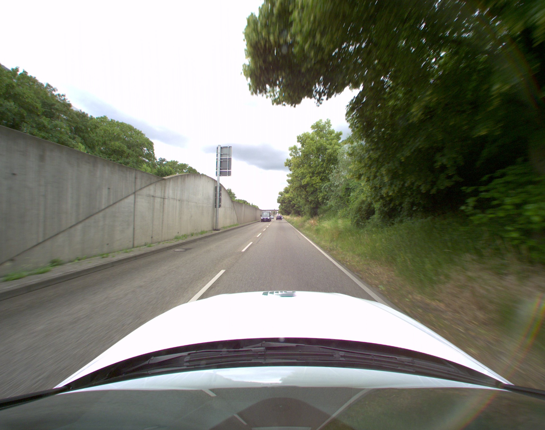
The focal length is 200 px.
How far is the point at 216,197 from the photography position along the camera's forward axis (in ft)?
62.7

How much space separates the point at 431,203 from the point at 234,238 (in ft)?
35.0

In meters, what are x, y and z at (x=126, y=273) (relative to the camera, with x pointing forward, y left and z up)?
(5.52, 4.05, -1.58)

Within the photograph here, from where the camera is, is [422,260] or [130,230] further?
[130,230]

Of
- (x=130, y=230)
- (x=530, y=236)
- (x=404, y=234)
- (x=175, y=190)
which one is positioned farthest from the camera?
(x=175, y=190)

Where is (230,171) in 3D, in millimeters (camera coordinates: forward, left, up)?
(19235, 4296, 3975)

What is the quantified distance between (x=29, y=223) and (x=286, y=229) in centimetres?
1782

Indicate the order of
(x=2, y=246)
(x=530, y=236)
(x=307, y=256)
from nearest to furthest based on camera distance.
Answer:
1. (x=530, y=236)
2. (x=2, y=246)
3. (x=307, y=256)

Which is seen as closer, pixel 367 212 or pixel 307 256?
pixel 307 256

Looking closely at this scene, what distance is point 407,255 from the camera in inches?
204

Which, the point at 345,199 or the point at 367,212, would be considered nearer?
the point at 367,212

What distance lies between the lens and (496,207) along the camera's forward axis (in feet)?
11.7

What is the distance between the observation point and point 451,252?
4.47 m

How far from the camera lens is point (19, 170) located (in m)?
4.76

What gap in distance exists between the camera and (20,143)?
4.78 metres

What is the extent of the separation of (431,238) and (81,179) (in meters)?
10.0

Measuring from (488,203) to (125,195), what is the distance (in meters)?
10.6

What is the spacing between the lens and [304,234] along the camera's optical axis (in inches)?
641

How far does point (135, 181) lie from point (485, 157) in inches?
435

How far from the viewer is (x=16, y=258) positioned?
472cm

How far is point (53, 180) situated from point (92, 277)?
2809mm

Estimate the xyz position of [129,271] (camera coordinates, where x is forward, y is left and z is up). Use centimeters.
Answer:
(564, 405, -158)

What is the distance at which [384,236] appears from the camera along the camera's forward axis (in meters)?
7.24
